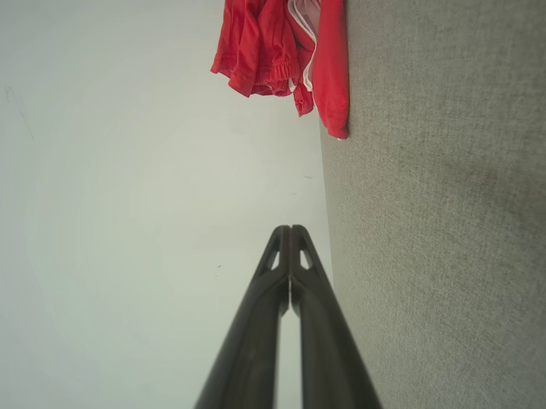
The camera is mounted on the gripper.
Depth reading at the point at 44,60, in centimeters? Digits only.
48.5
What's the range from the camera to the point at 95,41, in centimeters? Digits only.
47.7
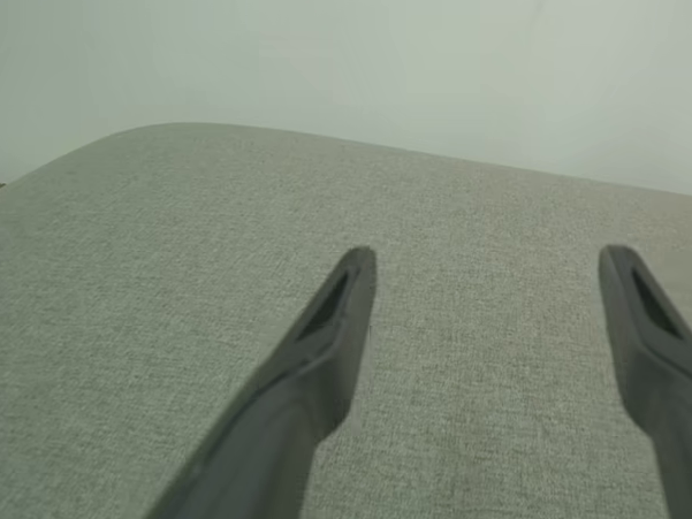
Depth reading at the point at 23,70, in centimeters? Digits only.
68.4
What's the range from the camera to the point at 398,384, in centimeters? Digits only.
23.0
